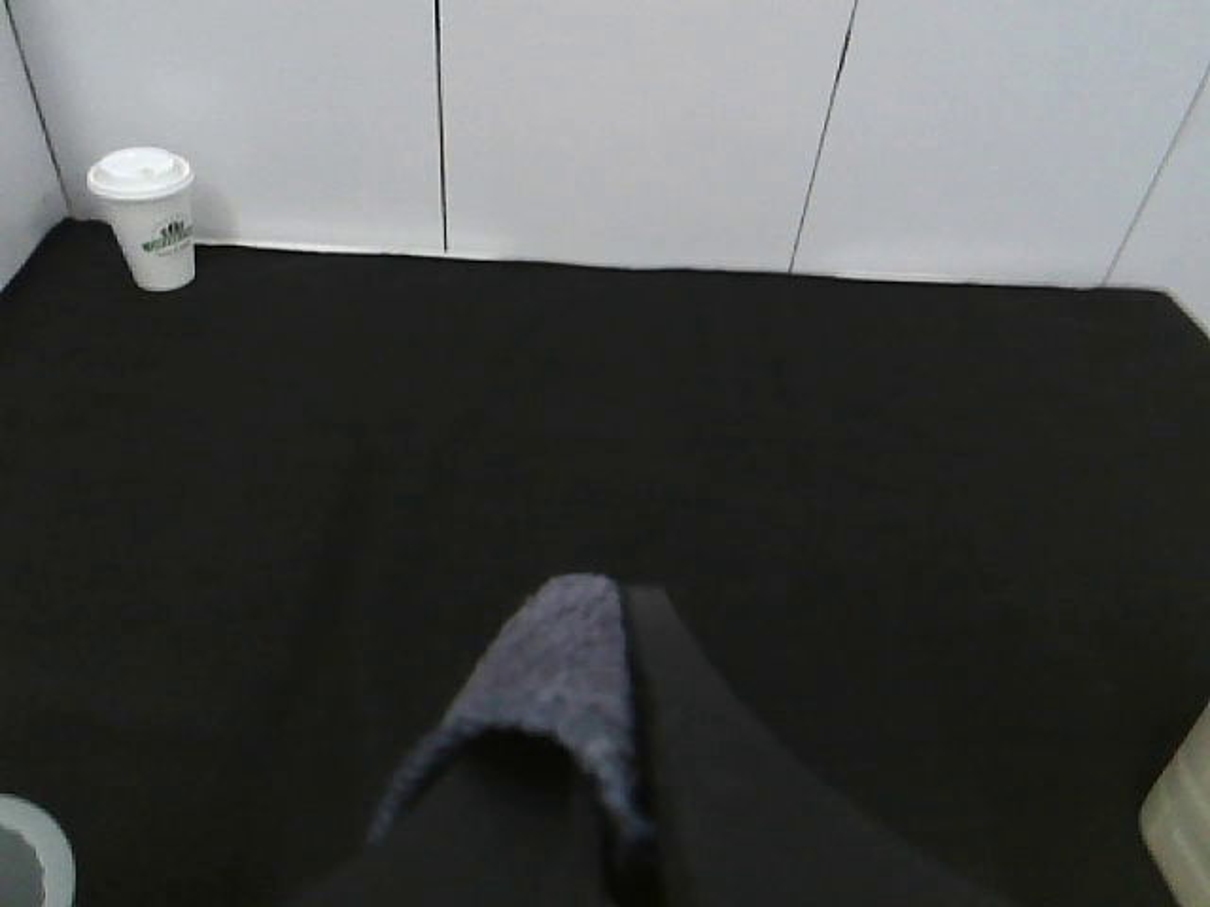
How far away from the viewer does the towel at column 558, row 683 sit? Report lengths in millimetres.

Estimated at 92 mm.

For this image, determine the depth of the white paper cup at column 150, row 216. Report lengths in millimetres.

Maybe 907 mm.

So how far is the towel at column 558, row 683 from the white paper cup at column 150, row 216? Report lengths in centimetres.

Estimated: 94.7 cm.

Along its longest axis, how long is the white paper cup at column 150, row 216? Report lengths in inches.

I'd say 5.4 in.

